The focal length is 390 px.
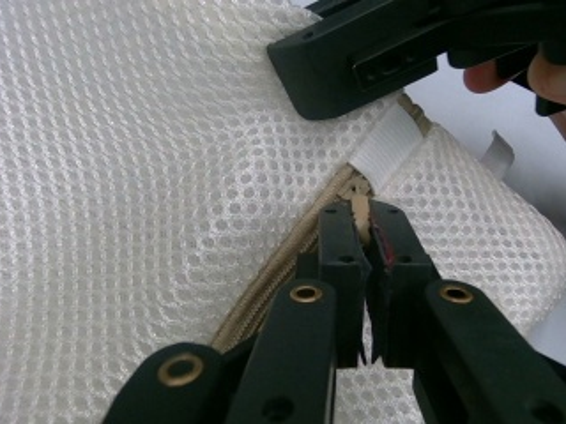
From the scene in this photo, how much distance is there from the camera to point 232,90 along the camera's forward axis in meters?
0.13

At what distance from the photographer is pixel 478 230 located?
140 millimetres

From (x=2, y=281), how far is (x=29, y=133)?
0.05 meters

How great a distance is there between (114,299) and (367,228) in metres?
0.09

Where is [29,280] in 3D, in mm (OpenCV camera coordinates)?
(-80, 22, 129)

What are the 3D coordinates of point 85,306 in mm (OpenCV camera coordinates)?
(-63, 30, 129)

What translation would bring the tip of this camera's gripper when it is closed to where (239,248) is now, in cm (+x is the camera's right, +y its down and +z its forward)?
(-3.5, 0.5, 2.1)

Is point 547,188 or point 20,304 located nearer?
point 20,304

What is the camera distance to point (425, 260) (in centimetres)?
7.4

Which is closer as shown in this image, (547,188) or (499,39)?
(499,39)

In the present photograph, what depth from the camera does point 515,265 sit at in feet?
0.45

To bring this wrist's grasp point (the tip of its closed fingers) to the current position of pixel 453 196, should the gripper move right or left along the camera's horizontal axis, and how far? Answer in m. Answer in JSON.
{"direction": "right", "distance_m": 0.044}

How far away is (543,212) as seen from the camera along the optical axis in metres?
0.19

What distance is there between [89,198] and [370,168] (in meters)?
0.10

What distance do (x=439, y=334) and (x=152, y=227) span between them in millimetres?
104

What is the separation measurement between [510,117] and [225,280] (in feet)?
0.68

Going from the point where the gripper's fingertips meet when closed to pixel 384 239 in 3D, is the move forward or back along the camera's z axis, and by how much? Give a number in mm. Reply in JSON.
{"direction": "back", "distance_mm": 27}

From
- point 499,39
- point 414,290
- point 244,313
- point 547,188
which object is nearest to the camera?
point 414,290

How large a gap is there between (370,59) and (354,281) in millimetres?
63

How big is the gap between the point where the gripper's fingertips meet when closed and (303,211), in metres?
0.03

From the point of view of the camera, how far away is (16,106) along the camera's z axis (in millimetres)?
139

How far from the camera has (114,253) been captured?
0.14m

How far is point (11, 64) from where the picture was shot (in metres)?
0.14

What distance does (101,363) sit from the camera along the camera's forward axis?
12.3cm

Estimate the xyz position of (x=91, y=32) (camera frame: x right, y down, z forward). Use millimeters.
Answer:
(-64, -60, 135)

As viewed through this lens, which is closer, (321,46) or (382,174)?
(321,46)

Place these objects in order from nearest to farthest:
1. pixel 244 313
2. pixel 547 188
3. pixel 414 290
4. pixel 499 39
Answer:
pixel 414 290
pixel 499 39
pixel 244 313
pixel 547 188
